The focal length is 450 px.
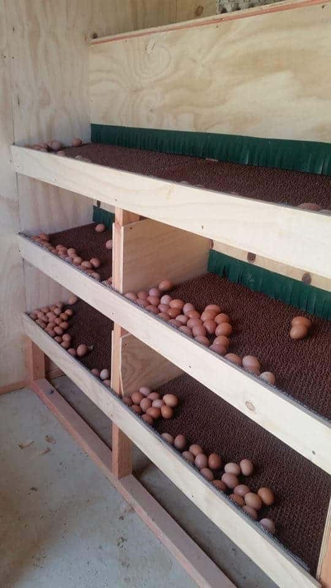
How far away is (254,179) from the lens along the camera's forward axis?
0.91 metres

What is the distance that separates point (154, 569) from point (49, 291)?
1.06 m

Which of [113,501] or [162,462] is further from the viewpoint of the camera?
[113,501]

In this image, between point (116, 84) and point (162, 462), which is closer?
point (162, 462)

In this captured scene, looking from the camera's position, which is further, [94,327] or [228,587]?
[94,327]

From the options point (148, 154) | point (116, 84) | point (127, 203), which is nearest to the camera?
point (127, 203)

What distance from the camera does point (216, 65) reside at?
44.5 inches

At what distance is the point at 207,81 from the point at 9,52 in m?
0.71

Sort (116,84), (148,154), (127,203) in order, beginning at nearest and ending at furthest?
(127,203) < (148,154) < (116,84)

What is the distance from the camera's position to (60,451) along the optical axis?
154 centimetres

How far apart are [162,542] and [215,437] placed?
349 mm

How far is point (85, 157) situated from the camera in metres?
1.31

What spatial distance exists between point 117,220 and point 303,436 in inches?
25.2

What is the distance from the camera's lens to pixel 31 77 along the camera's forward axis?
1517mm

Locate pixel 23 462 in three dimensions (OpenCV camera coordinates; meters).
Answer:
(-0.47, 0.56, 1.48)

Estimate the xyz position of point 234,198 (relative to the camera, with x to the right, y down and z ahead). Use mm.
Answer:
(113, -156, 735)

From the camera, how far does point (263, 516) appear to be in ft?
3.04

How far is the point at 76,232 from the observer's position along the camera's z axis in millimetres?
1743

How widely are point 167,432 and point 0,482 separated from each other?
0.62 m

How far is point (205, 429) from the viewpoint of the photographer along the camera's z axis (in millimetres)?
1190

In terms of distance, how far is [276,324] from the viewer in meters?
1.05

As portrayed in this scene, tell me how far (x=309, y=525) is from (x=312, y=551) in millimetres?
62

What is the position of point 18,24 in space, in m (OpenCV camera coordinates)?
(-0.47, -0.86, 1.43)
